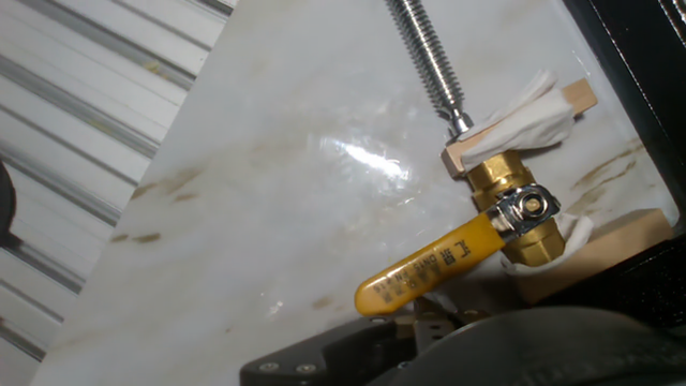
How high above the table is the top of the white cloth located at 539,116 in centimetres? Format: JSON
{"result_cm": 3.4}
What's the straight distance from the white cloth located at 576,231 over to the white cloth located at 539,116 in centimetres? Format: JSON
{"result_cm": 5.8}
